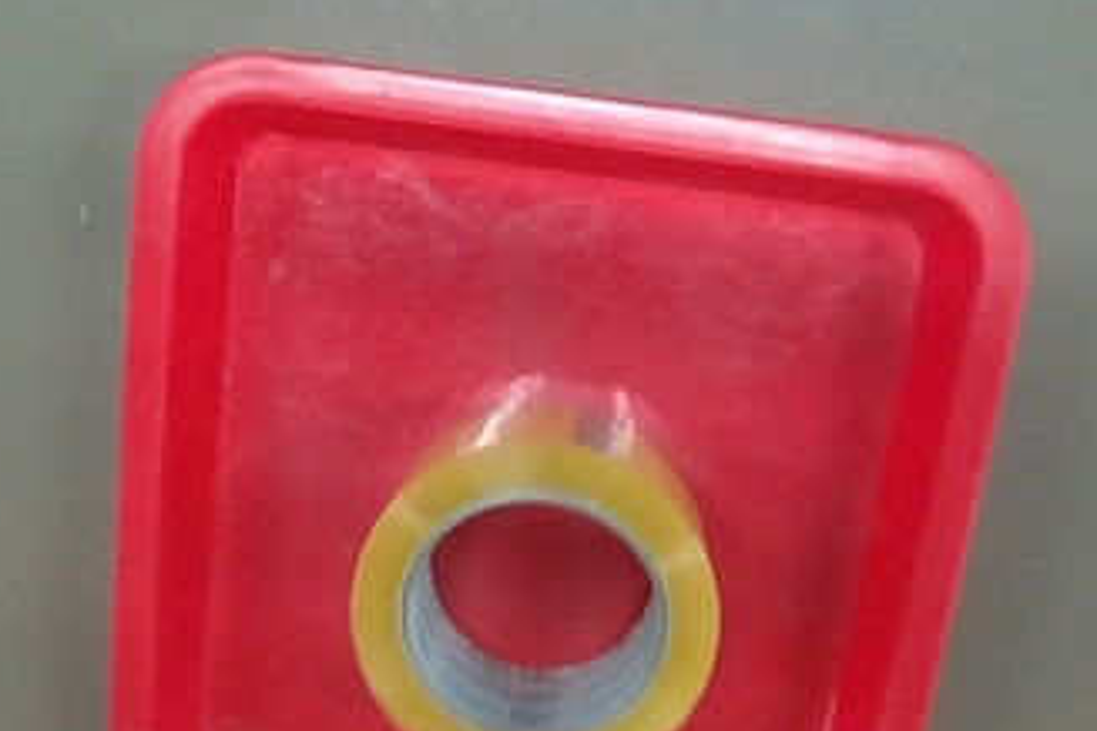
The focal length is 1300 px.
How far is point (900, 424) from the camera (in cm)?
41.5
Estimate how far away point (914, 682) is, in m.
0.414
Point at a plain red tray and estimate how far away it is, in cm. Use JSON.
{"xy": [370, 246], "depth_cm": 41.9}
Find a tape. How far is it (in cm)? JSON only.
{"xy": [504, 722], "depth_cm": 41.4}
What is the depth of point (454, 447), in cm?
39.9
